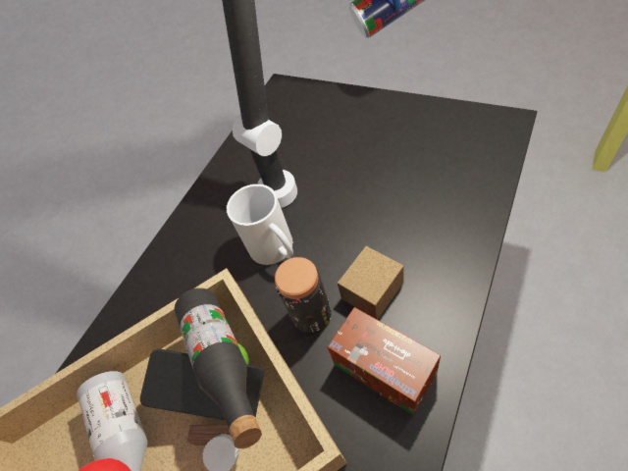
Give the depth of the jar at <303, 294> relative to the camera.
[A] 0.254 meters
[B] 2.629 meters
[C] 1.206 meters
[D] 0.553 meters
[D]
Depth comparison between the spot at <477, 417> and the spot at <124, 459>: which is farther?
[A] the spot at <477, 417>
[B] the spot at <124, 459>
[A]
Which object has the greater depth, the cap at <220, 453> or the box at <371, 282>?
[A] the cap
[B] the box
[B]
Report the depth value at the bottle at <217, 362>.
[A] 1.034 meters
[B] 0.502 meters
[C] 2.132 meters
[B]
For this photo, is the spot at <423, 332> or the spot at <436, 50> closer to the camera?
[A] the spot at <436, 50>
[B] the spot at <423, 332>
[B]
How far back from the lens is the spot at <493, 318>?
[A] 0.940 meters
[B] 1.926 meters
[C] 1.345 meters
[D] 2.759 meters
[C]
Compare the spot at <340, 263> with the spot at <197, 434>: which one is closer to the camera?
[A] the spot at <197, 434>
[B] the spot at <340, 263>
[A]
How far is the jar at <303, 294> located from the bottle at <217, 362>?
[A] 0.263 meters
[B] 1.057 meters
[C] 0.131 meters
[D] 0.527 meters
[C]
